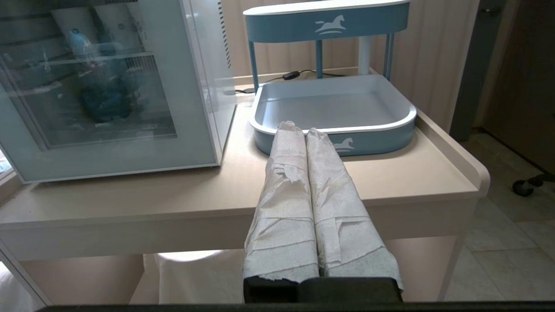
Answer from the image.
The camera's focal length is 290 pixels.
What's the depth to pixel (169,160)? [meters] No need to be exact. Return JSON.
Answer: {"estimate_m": 0.54}
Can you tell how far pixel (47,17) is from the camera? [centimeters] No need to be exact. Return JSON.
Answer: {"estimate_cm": 42}
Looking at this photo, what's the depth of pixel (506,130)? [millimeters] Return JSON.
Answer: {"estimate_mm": 1962}
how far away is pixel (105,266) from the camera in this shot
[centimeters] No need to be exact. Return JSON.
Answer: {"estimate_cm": 79}
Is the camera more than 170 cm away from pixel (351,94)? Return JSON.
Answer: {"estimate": false}
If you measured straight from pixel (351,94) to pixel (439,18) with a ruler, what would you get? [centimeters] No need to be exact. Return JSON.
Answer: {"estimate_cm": 44}
